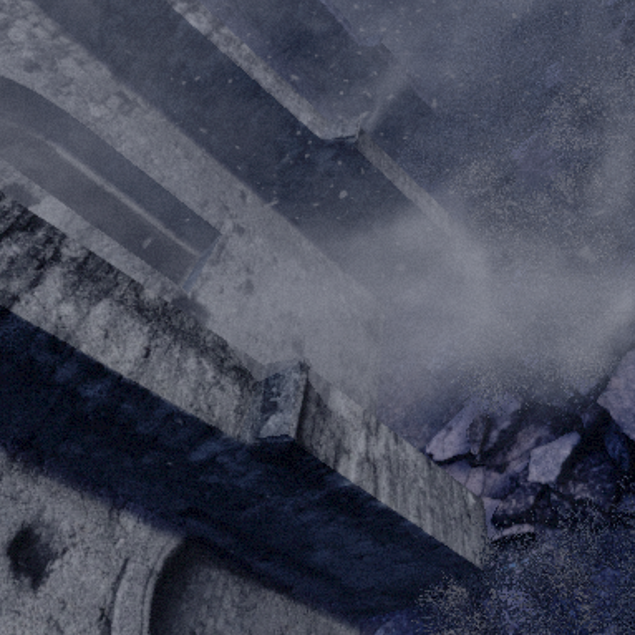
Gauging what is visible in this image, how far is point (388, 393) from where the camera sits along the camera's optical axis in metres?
6.44

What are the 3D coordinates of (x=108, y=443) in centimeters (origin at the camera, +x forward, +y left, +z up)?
(337, 128, -77)

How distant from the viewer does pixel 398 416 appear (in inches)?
237

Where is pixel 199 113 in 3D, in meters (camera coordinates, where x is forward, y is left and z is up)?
(6.30, 1.39, 2.45)

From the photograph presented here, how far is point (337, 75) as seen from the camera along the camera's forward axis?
986cm

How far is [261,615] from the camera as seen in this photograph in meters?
4.14

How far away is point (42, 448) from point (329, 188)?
4.50 meters

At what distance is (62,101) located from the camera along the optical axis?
527 centimetres

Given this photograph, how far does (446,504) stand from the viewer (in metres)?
3.91

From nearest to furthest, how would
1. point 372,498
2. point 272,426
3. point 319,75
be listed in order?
point 272,426 < point 372,498 < point 319,75

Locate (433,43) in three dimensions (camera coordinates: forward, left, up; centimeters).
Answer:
(1509, -343, 805)

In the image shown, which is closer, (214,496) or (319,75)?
(214,496)

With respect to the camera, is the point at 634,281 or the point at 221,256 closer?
the point at 634,281

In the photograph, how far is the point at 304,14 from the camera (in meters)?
9.21

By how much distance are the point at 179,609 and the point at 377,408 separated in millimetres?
3280

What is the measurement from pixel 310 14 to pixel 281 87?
390 cm

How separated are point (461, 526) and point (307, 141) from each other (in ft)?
14.9

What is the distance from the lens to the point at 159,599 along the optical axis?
3.70 m

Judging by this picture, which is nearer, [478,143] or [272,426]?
[272,426]

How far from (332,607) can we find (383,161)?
499 cm

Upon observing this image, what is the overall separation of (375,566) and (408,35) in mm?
15380

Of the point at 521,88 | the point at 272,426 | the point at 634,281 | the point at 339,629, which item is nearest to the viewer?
the point at 272,426

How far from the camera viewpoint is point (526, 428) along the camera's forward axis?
4.55 m
